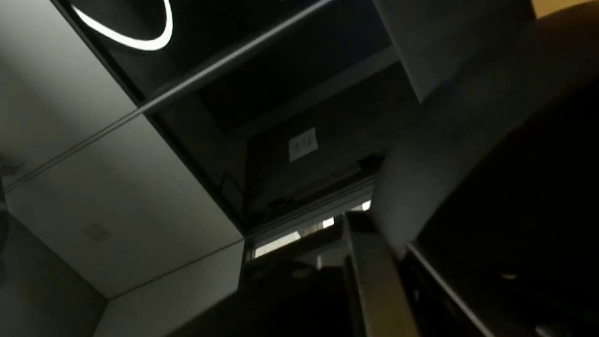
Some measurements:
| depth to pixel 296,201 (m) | 3.11 |
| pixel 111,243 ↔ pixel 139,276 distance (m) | 0.35 |
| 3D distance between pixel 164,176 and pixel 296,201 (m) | 0.90 |
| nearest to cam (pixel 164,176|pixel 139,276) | pixel 164,176 |
